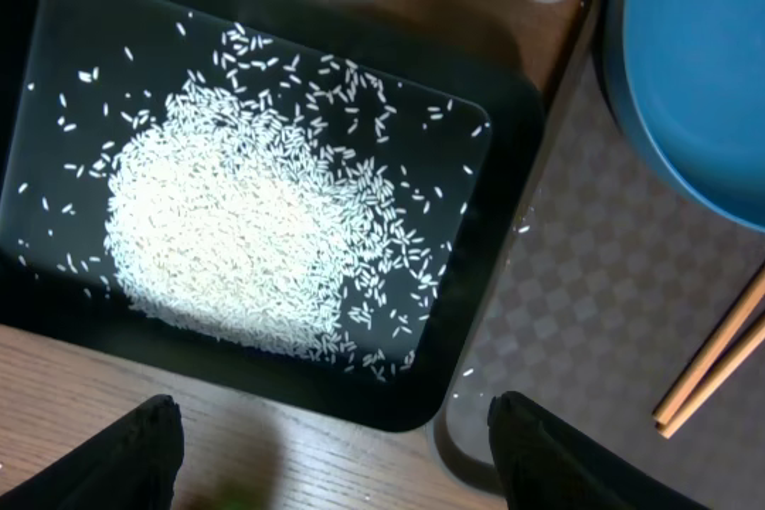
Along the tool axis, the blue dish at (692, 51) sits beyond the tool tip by 19.9 cm.
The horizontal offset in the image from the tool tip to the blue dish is 19.5 cm to the right.
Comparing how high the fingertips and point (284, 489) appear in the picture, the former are higher.
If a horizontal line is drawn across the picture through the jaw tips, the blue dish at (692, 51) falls above it.
